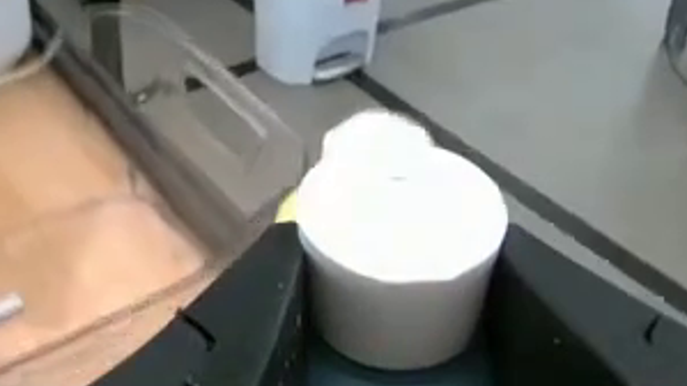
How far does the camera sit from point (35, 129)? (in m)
0.450 m

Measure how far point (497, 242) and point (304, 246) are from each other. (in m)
0.024 m

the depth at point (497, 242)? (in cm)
9.2 cm

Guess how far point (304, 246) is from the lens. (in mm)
95 mm

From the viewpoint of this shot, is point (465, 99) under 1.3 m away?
no

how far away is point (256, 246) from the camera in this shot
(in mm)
95 mm

